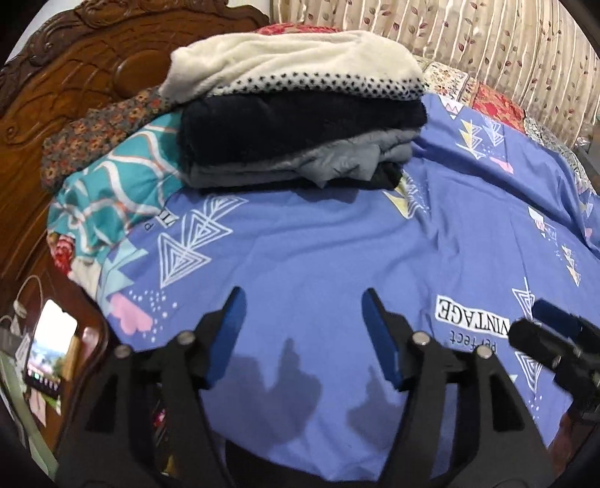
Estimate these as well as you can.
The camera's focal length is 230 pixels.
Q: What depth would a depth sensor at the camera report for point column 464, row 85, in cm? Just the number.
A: 45.6
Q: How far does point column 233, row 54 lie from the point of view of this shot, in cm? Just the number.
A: 24.5
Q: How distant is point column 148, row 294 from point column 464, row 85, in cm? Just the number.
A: 92.7
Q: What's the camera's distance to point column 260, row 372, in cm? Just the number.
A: 21.0
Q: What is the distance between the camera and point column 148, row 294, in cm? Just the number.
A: 25.8
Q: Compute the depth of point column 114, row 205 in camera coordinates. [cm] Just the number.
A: 27.3
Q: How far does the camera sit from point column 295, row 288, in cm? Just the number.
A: 27.4
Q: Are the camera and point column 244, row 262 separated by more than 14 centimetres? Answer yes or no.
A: Yes
